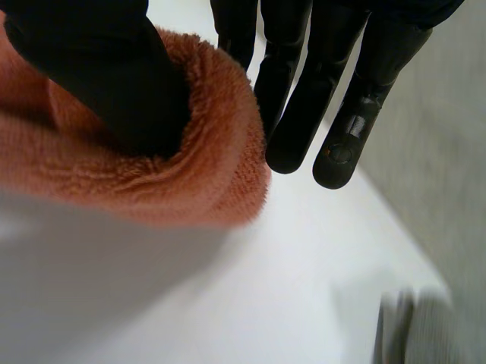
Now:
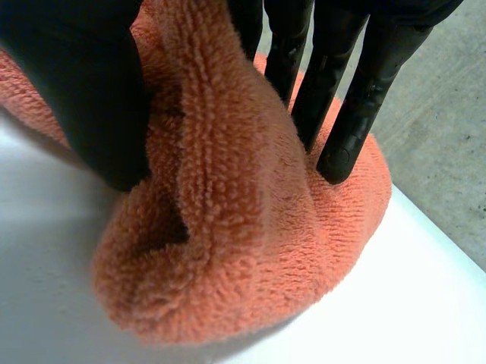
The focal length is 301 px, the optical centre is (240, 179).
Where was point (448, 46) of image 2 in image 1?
out of view
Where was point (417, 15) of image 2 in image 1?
on the gripper
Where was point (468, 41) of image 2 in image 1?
out of view
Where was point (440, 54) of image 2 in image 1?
out of view
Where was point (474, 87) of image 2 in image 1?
out of view
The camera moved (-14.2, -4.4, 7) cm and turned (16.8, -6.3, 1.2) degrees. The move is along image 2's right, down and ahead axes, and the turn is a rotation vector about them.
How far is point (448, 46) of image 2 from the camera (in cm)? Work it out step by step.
In image 1: out of view, so can't triangulate
Depth: about 56.8 cm
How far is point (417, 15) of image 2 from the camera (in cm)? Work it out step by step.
In image 1: it moves with the camera, so can't triangulate
Depth: about 8.7 cm
